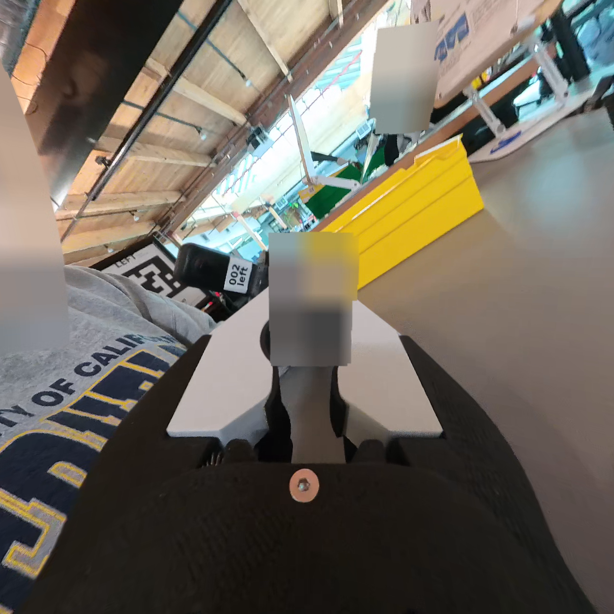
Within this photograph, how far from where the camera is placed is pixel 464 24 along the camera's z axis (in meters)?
0.503

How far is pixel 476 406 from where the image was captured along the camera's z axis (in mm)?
69

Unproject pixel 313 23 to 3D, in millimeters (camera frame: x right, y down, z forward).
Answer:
(122, -5020, 4567)

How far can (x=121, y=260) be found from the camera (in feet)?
2.755

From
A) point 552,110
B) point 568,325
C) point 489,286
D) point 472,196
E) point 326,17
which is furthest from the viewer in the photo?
point 326,17

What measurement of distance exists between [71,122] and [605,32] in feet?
14.469

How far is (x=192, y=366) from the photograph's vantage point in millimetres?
82

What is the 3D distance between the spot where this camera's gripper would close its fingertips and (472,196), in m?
0.332

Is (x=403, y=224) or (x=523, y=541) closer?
(x=523, y=541)

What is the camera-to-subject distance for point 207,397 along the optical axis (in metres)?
0.072

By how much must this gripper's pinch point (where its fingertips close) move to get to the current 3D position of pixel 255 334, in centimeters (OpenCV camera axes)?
(-1.9, 2.4, -5.8)

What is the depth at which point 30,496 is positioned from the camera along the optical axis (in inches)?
6.40

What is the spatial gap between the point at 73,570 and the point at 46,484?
0.649 feet

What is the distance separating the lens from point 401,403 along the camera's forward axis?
70 millimetres

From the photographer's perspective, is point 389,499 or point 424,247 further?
point 424,247

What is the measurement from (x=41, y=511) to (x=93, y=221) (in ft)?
19.655

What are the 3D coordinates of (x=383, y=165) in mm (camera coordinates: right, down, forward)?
(350, -651, 1183)

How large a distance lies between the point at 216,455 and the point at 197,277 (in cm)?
23.3

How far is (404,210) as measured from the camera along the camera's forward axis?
363 millimetres

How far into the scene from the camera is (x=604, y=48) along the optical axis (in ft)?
7.065

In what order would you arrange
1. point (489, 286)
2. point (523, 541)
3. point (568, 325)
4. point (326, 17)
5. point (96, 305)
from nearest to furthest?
point (523, 541) → point (568, 325) → point (489, 286) → point (96, 305) → point (326, 17)

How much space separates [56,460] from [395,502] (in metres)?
0.245

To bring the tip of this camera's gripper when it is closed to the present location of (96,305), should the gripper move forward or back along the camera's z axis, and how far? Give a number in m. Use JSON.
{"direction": "forward", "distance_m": 0.155}

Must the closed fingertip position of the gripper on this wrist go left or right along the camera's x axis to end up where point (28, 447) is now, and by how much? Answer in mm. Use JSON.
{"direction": "left", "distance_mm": 195}

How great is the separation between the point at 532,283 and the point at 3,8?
8.735ft

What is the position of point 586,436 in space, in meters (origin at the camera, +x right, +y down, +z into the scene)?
(0.120, 0.055, 0.110)
